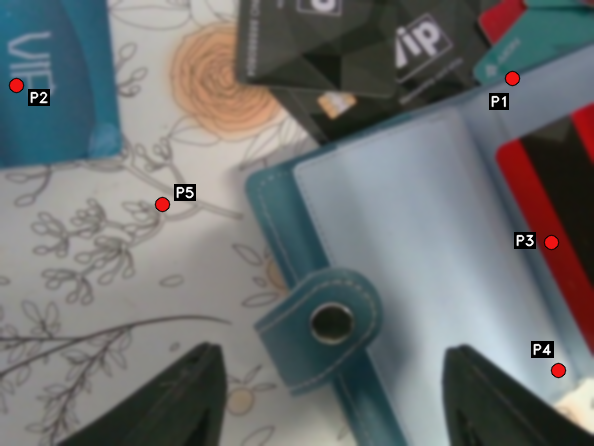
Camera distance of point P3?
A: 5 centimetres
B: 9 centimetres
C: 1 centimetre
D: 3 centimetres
B
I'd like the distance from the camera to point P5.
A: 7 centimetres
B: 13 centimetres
B
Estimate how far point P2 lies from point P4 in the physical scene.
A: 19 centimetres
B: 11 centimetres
A
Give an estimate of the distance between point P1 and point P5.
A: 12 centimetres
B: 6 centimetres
A
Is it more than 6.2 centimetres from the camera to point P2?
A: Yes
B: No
A
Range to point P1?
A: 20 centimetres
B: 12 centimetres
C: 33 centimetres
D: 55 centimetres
B
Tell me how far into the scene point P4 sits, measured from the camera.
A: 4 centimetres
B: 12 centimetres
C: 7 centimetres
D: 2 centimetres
B
